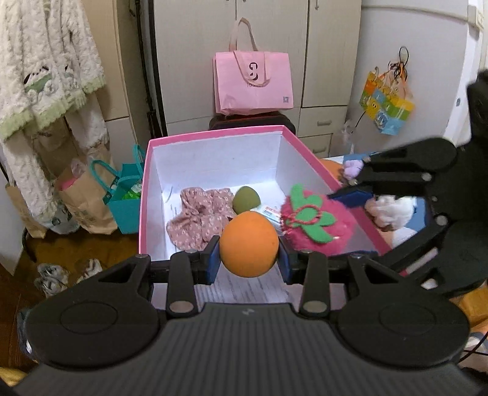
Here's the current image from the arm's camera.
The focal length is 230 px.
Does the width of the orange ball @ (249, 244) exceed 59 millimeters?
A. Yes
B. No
B
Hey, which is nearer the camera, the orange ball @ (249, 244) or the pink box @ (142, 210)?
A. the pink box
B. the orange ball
B
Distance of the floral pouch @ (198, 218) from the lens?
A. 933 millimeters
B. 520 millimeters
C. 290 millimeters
C
